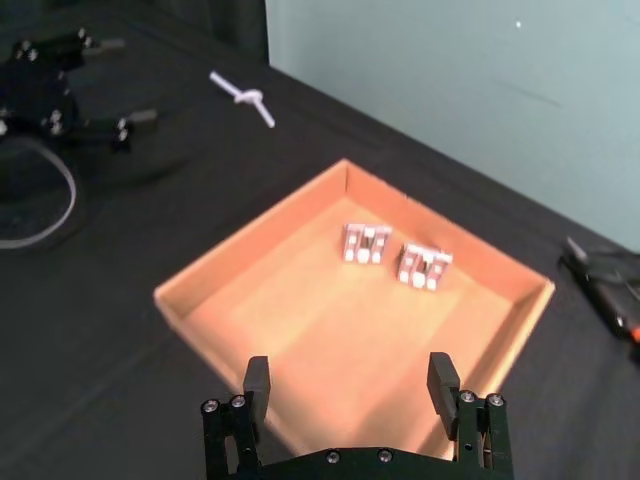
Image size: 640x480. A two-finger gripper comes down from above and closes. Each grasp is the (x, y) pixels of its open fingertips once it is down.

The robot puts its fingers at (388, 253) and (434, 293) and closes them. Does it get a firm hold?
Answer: No

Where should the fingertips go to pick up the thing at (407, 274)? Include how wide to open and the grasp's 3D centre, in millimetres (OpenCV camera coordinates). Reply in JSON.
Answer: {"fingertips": [[387, 267], [451, 286]], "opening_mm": 52, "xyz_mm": [80, 29, 315]}

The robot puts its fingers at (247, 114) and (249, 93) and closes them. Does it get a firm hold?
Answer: Yes

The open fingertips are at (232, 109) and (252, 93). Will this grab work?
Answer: Yes

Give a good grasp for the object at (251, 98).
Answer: [[230, 113], [263, 90]]

